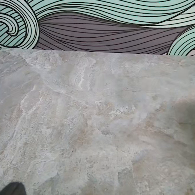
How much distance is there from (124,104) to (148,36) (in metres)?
0.217

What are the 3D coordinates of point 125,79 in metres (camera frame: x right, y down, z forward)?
(0.056, -0.033, 0.376)

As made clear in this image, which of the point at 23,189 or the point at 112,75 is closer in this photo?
the point at 23,189

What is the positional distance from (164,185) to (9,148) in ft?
0.656

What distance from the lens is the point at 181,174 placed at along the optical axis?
0.228 m

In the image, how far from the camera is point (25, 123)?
1.024 ft

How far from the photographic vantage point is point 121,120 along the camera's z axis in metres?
0.299

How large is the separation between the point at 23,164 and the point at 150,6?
379mm

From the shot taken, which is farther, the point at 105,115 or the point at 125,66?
the point at 125,66

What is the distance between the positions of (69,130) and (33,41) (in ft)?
0.989

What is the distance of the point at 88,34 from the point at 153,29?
0.158 meters

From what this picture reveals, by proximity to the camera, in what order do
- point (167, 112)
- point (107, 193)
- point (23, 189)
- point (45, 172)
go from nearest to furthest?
point (23, 189) < point (107, 193) < point (45, 172) < point (167, 112)

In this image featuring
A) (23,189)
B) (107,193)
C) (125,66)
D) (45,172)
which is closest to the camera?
(23,189)

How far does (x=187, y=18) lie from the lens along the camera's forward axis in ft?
1.402

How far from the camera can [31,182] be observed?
236 mm

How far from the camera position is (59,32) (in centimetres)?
48.4

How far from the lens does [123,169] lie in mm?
238

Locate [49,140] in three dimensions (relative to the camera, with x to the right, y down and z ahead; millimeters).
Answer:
(-62, 52, 279)

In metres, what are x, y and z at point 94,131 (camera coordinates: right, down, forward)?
(-0.002, 0.043, 0.285)

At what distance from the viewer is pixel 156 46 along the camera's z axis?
0.473m

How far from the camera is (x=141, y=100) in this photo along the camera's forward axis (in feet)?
1.080

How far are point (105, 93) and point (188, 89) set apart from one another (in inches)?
6.06

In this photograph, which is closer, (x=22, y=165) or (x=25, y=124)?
(x=22, y=165)
